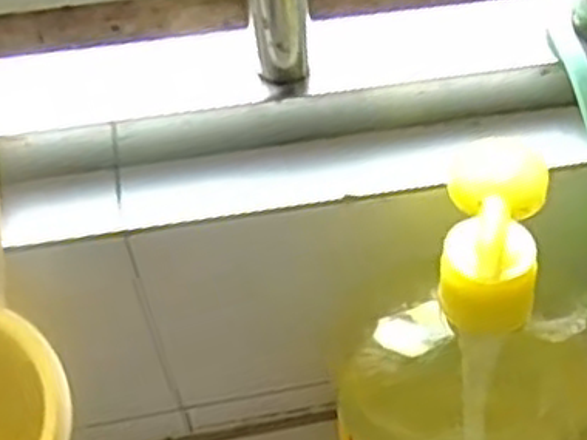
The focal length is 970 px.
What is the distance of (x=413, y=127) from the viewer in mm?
386

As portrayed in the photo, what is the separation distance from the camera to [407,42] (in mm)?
392

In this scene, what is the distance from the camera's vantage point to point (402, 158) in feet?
1.28

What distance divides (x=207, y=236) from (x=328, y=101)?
0.13 meters

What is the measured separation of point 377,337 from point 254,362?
0.12 m

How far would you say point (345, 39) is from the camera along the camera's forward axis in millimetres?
392

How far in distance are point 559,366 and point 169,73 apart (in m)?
0.19

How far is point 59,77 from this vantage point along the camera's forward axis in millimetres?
377

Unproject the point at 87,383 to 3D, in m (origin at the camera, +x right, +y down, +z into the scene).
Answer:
(-0.096, 0.077, 0.469)

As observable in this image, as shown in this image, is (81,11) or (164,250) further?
(164,250)

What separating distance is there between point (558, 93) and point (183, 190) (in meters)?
0.15

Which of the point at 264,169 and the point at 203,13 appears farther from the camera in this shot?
the point at 203,13

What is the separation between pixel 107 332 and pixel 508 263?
0.703 ft

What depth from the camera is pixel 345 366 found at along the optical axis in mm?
386

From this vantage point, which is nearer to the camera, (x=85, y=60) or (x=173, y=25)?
(x=85, y=60)

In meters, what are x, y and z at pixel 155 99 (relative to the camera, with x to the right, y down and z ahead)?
(-0.051, -0.045, 0.379)

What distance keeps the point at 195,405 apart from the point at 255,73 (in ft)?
0.60

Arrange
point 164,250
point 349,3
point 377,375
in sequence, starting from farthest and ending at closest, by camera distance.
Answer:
1. point 164,250
2. point 349,3
3. point 377,375

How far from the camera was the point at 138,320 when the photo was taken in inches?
18.67

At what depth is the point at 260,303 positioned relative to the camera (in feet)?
1.59

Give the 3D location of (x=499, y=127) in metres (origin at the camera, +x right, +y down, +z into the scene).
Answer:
(0.083, -0.038, 0.387)

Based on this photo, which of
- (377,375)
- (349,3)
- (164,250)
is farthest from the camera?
(164,250)

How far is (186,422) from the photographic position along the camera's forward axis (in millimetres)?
496
